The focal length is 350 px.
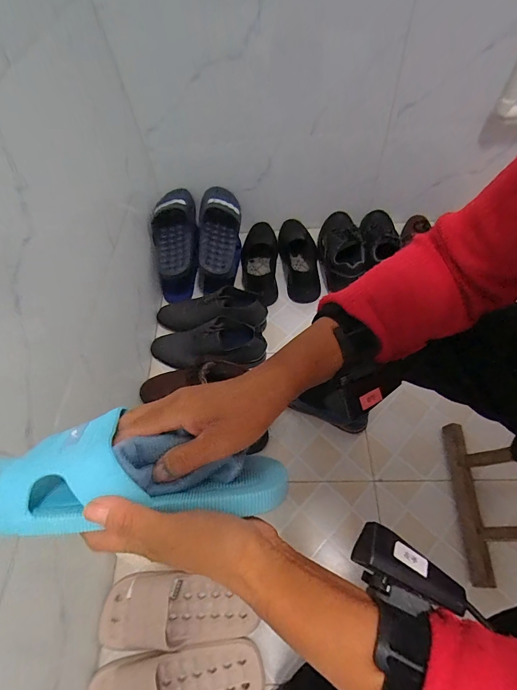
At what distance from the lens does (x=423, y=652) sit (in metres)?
0.193

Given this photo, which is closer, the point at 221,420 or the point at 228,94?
the point at 221,420

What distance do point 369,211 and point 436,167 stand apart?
19.7cm

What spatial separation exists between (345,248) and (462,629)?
83.2 cm

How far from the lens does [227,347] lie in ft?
2.615

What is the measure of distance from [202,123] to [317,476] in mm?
876

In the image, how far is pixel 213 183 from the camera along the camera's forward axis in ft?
3.369

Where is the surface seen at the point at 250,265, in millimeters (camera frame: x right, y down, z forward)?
(-24, -227, 1013)

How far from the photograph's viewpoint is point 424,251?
0.319 metres

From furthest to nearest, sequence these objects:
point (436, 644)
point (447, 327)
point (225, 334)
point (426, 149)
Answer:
point (426, 149), point (225, 334), point (447, 327), point (436, 644)

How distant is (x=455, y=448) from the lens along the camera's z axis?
70.8 centimetres

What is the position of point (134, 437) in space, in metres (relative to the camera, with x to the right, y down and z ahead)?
(-0.089, 0.066, 0.252)

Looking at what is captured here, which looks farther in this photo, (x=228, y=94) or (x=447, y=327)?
(x=228, y=94)

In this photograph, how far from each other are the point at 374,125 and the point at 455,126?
204 mm

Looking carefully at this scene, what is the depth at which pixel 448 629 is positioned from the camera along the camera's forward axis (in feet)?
0.678

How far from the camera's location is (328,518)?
2.272ft

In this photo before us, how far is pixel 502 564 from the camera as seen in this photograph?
613 millimetres

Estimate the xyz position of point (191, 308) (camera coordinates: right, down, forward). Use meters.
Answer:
(-0.178, -0.096, 0.929)

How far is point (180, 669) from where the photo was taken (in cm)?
57.2

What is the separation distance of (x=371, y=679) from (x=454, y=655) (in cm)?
4.8

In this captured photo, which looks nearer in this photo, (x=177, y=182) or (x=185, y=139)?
(x=185, y=139)

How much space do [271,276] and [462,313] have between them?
0.631 meters

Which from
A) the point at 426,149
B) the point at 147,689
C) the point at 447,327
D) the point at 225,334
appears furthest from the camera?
the point at 426,149
